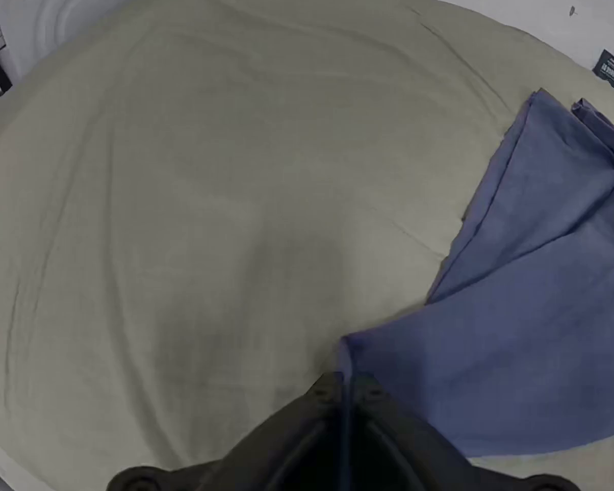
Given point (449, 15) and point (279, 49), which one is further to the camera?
point (449, 15)

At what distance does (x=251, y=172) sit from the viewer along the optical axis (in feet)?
0.566

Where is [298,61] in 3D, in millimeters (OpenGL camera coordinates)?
(-14, 178, -246)

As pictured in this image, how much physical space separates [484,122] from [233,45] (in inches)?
10.91

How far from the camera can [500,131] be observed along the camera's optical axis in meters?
0.209

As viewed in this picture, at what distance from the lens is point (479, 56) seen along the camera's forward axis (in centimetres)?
31.3

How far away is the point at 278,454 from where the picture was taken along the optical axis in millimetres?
60

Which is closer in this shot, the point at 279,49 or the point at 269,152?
the point at 269,152

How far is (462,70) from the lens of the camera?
268 millimetres

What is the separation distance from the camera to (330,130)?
19.1 centimetres

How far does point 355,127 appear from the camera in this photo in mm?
194

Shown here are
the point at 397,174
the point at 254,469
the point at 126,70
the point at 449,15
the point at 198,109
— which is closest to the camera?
the point at 254,469

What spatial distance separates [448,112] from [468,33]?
1.245 ft

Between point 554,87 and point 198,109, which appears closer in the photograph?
point 198,109

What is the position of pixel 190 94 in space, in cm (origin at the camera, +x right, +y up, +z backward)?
(-10.5, 13.0, -22.0)

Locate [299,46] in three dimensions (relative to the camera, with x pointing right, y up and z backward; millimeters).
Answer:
(-15, 216, -268)

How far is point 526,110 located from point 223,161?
0.302m

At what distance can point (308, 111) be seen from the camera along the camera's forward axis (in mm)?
202

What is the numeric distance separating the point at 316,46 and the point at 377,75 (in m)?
0.088

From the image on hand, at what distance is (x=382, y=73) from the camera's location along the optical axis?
0.239 m

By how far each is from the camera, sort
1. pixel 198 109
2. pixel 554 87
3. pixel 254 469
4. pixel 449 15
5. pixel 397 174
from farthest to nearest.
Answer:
pixel 449 15 > pixel 554 87 > pixel 198 109 > pixel 397 174 > pixel 254 469

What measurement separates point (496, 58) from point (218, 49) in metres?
0.403

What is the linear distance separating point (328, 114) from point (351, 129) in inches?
0.88
